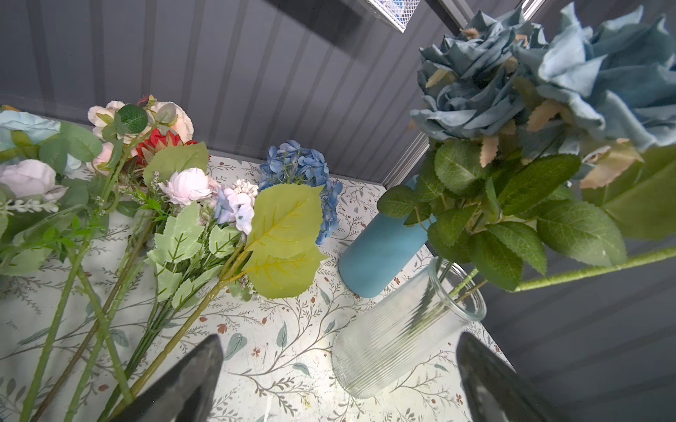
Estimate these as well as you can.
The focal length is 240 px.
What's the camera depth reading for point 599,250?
Maybe 0.144 meters.
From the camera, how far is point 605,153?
It's 0.127 meters away.
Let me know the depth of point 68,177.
Roughly 0.309 meters.
